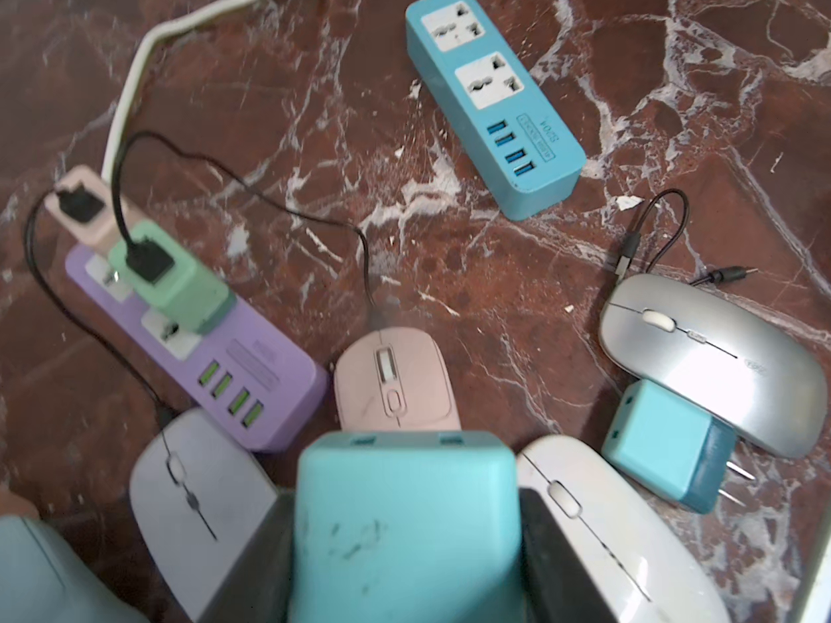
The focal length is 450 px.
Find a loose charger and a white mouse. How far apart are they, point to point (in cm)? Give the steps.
Loose charger: at (666, 451), depth ≈ 20.7 cm
White mouse: at (625, 541), depth ≈ 19.1 cm
Gap across the image ≈ 4.0 cm
Depth gap = 20.7 − 19.1 = 1.6 cm
Distance = √(gap across the image² + depth gap²) = √(4.0² + 1.6²) = 4.3 cm
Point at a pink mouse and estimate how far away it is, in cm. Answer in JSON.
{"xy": [394, 381], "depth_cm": 21.9}
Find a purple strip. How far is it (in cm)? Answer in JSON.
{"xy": [219, 348], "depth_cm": 23.0}
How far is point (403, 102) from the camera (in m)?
0.32
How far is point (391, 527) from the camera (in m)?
0.07
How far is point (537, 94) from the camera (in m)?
0.28
